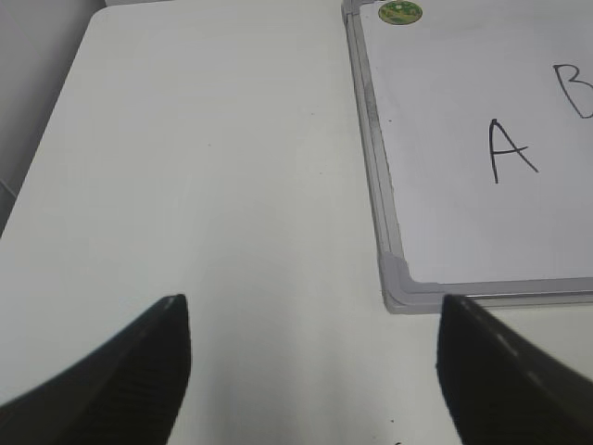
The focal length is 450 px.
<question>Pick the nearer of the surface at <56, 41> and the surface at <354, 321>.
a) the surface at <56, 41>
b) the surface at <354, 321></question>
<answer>b) the surface at <354, 321></answer>
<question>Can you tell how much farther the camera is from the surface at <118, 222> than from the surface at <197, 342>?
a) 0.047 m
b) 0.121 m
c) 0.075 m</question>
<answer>c) 0.075 m</answer>
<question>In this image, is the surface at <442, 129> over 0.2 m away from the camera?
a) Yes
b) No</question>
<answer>a) Yes</answer>
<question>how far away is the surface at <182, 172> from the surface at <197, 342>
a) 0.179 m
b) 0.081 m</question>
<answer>a) 0.179 m</answer>
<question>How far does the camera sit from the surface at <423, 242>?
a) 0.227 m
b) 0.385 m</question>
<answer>b) 0.385 m</answer>
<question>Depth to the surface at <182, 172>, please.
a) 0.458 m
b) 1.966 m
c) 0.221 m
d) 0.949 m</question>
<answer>a) 0.458 m</answer>
